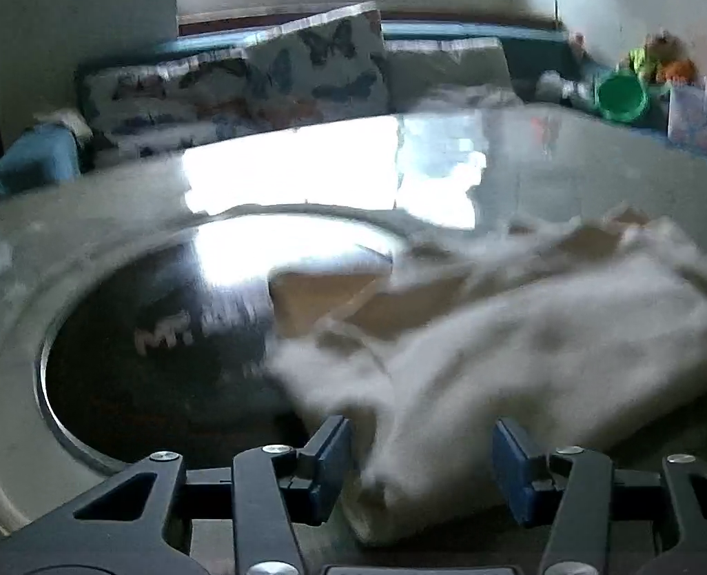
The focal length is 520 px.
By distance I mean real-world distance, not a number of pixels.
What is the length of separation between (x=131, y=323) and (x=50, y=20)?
74.63 inches

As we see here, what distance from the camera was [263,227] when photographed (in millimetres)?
364

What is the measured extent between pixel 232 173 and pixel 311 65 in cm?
144.5

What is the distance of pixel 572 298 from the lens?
0.218 metres

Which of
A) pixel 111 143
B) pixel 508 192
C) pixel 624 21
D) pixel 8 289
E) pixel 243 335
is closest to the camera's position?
pixel 243 335

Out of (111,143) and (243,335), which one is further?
(111,143)

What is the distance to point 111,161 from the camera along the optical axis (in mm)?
1446

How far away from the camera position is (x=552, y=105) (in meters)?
2.101

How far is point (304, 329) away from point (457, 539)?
12.2 centimetres

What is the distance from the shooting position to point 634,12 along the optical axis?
6.517 ft

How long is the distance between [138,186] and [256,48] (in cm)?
142.4

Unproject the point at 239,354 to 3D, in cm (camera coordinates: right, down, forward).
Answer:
(-5.6, 3.2, 24.6)

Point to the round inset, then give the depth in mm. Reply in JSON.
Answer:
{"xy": [158, 342], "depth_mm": 257}

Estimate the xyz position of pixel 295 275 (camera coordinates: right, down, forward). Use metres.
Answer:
(-0.031, -0.007, 0.276)

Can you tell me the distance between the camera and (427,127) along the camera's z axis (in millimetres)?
593

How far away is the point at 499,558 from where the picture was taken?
0.146m

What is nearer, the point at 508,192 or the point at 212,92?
the point at 508,192

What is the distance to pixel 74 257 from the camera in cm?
34.2
